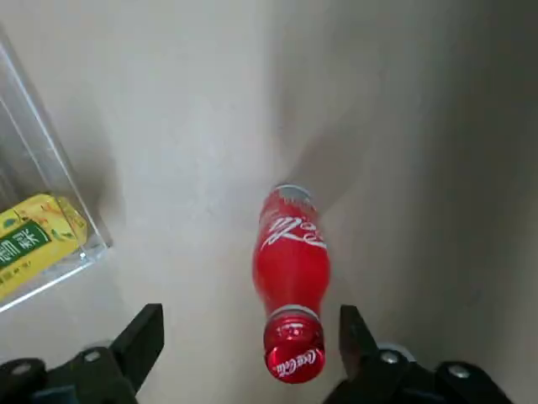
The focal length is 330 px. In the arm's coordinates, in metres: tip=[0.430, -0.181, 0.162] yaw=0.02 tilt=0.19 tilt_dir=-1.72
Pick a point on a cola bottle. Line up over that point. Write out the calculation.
Cola bottle: pixel (289, 253)
Where the gripper would land: (260, 264)
Error right in the image ≈ 0.017 m
Error up in the image ≈ 0.009 m
Image right, in the arm's axes = (cos(yaw), sin(yaw)) = (cos(0.02), sin(0.02)) = (1.000, 0.020)
Image up, in the arm's axes = (-sin(yaw), cos(yaw)) = (-0.020, 1.000)
Move = error right × image right + error up × image up = 0.017 × (1.000, 0.020) + 0.009 × (-0.020, 1.000) = (0.017, 0.009) m
Goal = tip + move = (0.430, -0.181) + (0.017, 0.009) = (0.447, -0.172) m
Length of the move = √(0.017² + 0.009²) = 0.019 m
Already lined up (within 0.02 m)? 0.019 < 0.02, so yes
